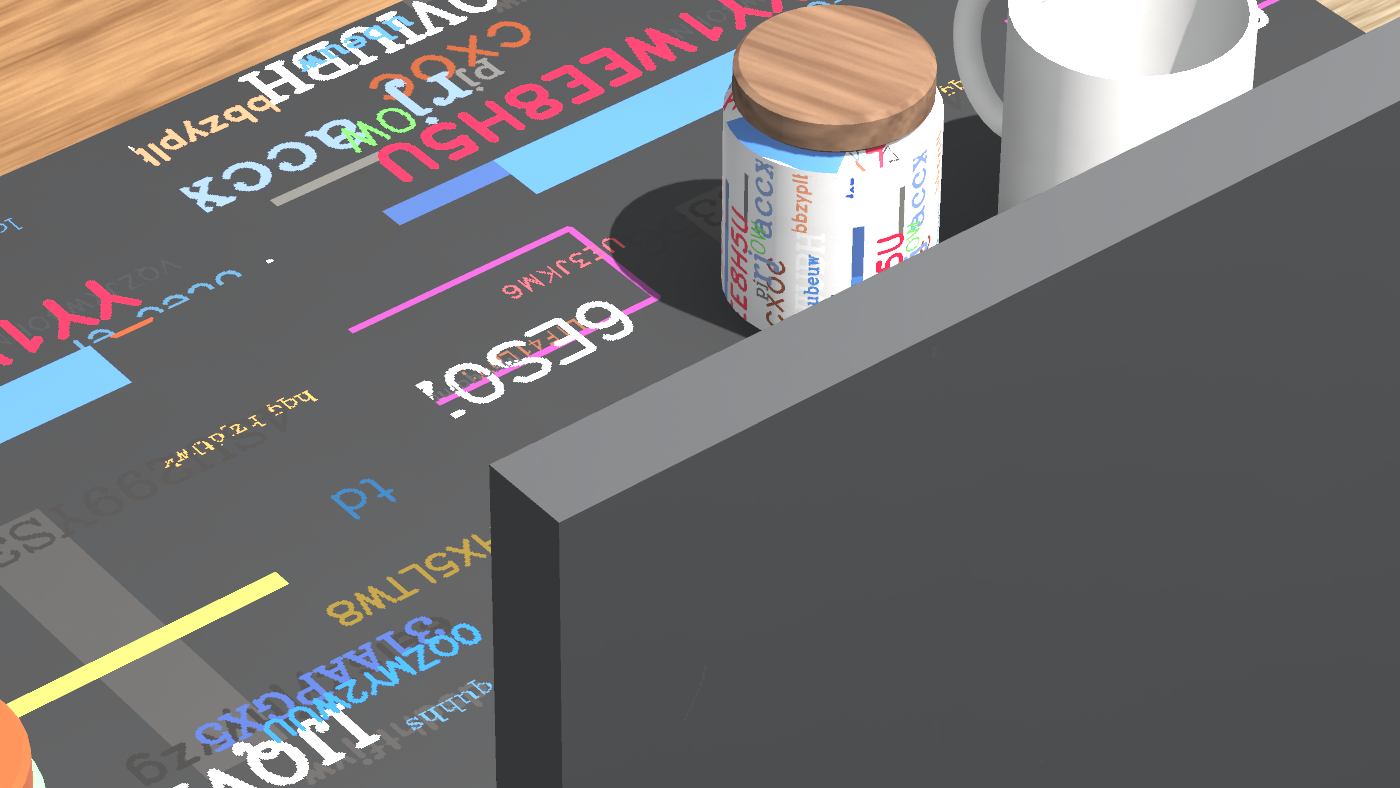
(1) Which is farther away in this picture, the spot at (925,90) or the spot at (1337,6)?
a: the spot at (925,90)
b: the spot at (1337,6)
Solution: b
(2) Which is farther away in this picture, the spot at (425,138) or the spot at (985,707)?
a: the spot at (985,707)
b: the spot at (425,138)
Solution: b
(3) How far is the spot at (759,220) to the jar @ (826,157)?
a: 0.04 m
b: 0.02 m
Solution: a
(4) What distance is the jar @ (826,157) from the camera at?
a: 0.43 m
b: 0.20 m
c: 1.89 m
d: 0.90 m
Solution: c
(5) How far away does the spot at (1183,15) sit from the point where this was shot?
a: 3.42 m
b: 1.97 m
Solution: b
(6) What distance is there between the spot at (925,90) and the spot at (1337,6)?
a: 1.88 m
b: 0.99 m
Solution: a
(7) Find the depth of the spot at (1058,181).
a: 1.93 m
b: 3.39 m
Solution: a
